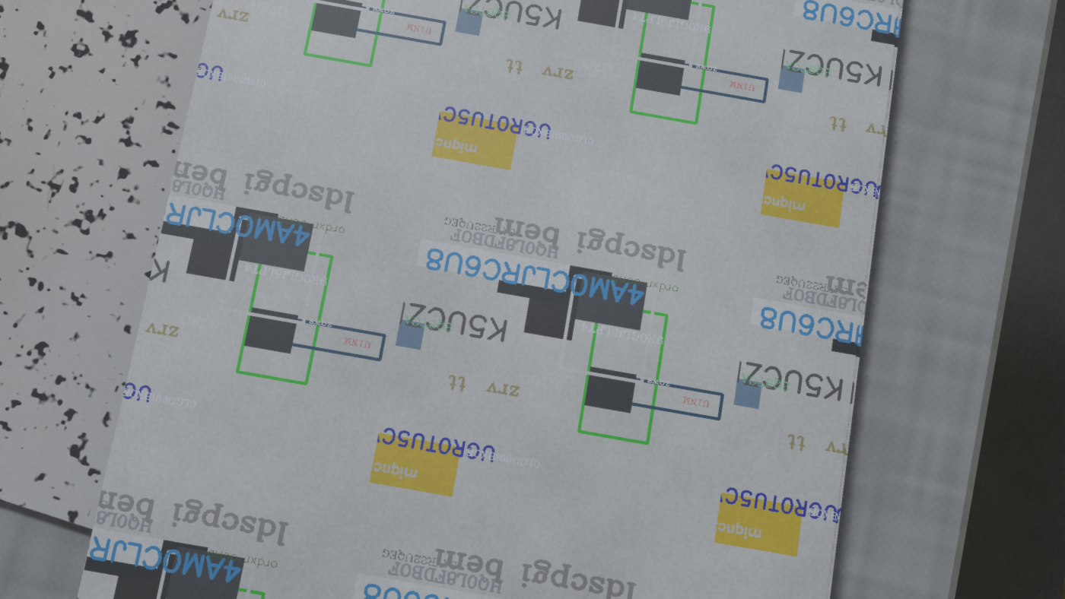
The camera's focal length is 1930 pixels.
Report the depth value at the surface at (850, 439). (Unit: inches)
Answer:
16.9
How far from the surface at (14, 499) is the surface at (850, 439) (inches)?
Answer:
7.2
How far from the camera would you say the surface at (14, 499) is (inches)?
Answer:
16.3
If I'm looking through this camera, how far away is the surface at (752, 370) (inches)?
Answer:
16.2
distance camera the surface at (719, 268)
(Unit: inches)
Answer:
16.4
